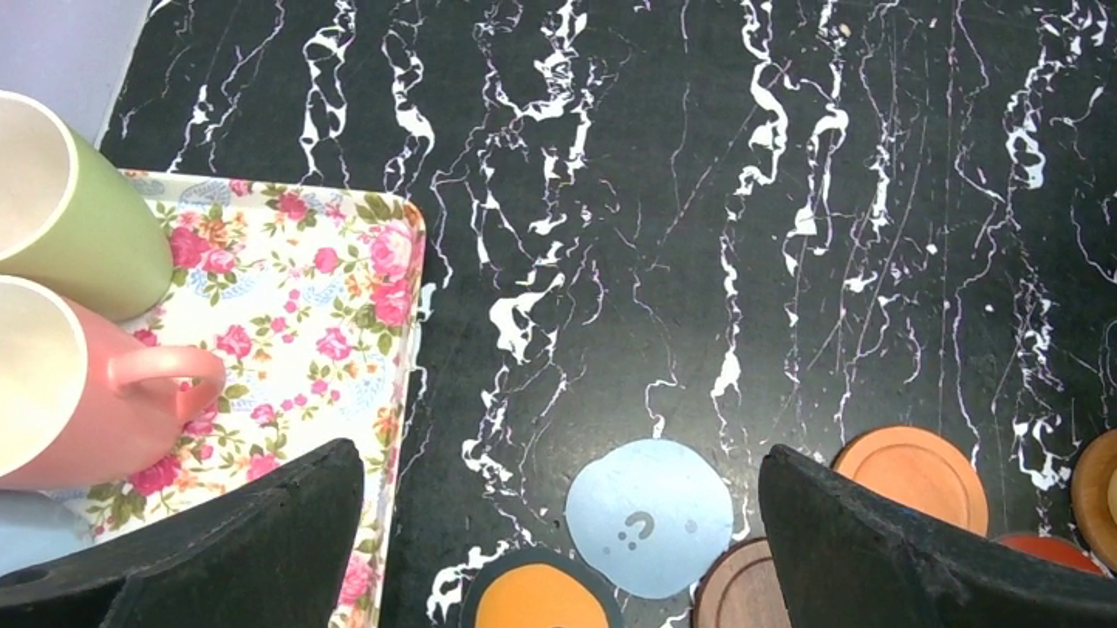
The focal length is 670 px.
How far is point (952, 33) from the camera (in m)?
0.445
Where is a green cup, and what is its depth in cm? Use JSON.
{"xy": [28, 208], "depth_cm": 32.4}
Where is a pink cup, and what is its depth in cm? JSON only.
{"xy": [54, 367], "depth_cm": 31.3}
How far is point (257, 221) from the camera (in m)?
0.381
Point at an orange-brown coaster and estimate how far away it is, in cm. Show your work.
Position in the image: (898, 460)
Edges: (852, 440), (984, 497)
Size in pixels = √((984 − 852)² + (497 − 440)²) = 144 px
Real size ≈ 8.0 cm
Depth = focal length × real size / size in pixels = 670 × 8.0 / 144 = 37.2 cm
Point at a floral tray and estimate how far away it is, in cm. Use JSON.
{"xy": [293, 294], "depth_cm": 37.3}
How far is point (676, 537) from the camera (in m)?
0.359
